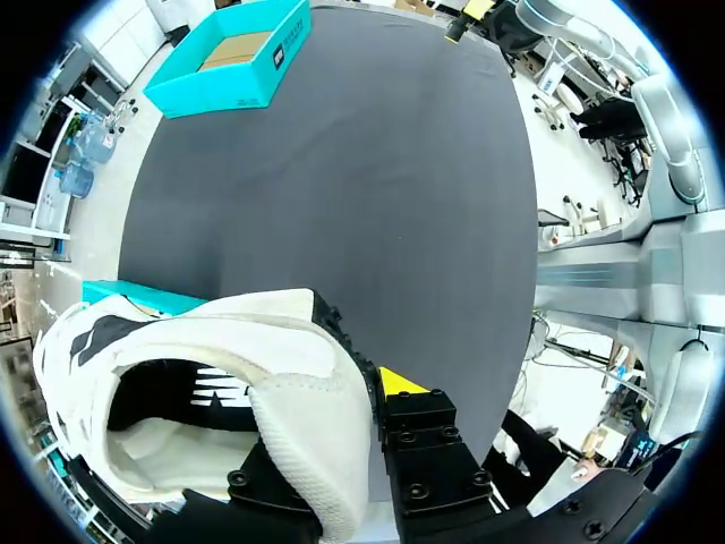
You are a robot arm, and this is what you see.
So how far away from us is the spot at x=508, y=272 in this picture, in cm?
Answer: Approximately 44.4 cm
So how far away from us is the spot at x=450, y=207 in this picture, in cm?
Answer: Approximately 42.7 cm
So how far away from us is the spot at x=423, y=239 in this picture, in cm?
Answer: Approximately 42.0 cm
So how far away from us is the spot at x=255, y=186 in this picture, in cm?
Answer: Approximately 38.5 cm
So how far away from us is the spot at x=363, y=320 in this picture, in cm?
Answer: Approximately 40.8 cm
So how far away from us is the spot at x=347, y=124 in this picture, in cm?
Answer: Approximately 40.4 cm
